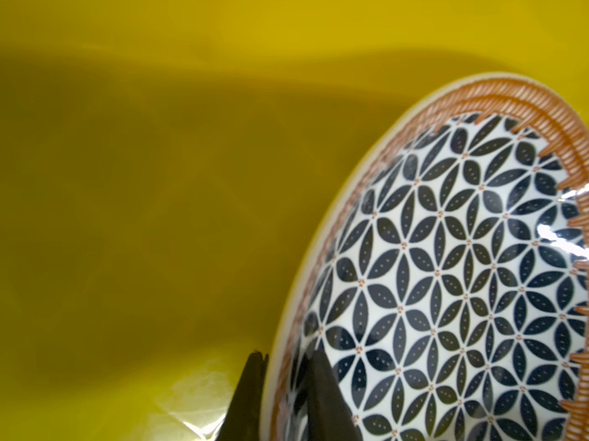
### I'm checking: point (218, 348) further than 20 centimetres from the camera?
no

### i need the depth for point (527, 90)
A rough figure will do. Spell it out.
twelve centimetres

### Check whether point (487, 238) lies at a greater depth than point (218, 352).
yes

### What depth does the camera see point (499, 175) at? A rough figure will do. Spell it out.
fourteen centimetres

